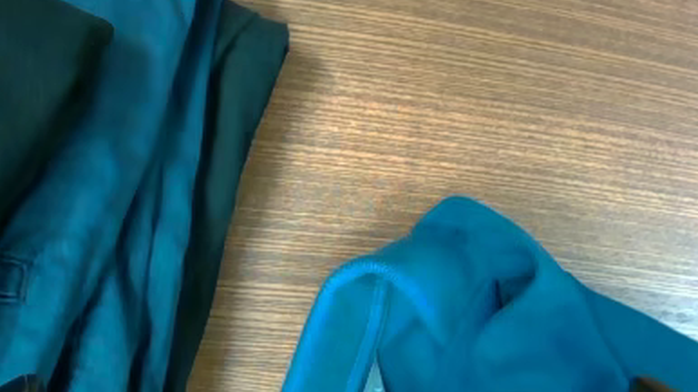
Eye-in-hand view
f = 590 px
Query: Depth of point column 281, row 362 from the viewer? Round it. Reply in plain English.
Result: Roughly 27 centimetres from the viewpoint.
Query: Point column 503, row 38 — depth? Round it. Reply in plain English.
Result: Roughly 30 centimetres.
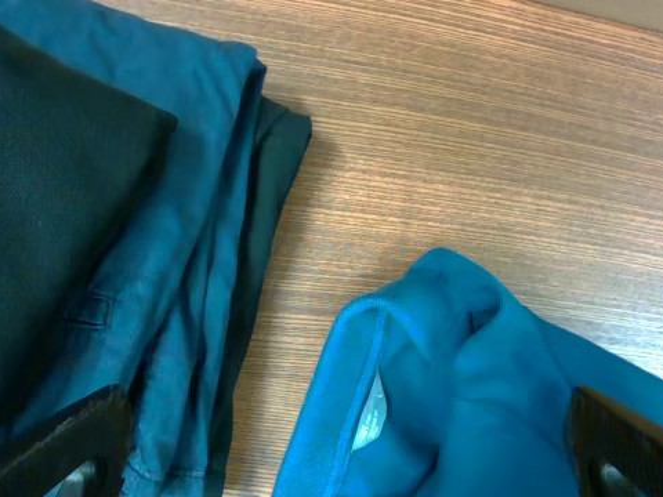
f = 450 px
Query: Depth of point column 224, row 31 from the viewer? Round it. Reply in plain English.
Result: Roughly 29 centimetres from the viewpoint.
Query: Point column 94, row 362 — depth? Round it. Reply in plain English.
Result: Roughly 19 centimetres.
